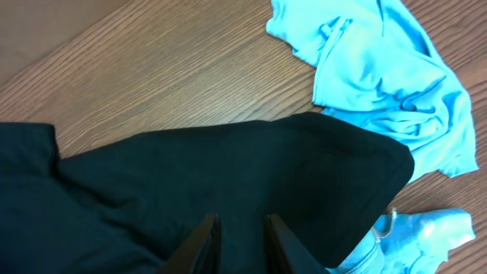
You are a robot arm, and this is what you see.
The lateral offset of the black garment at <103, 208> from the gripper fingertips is 20.1 cm to the left.
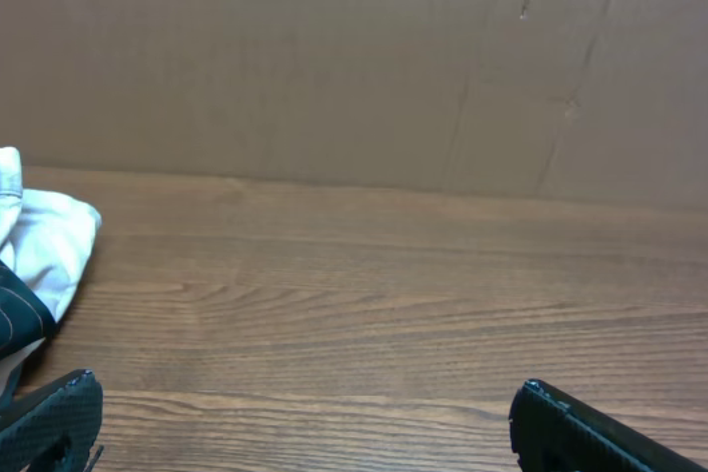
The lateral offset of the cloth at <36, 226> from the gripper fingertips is 22.0 cm to the left.
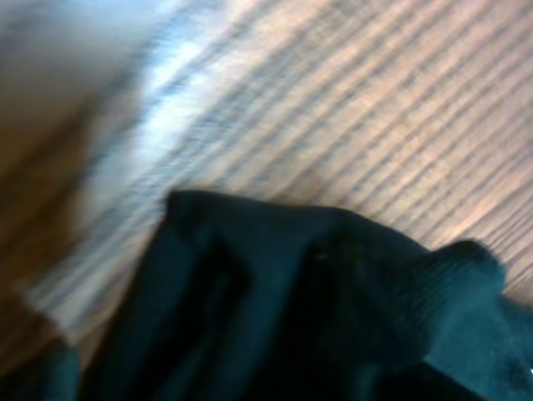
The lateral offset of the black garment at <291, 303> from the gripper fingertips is 1.6 cm to the right.
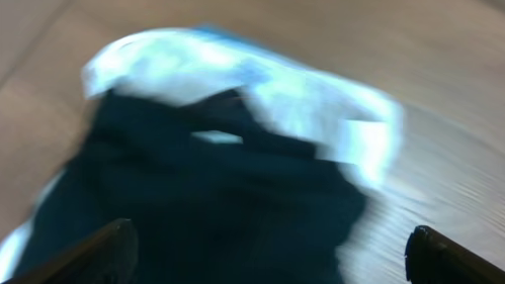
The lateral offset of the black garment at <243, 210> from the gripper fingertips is 2.6 cm to the left.
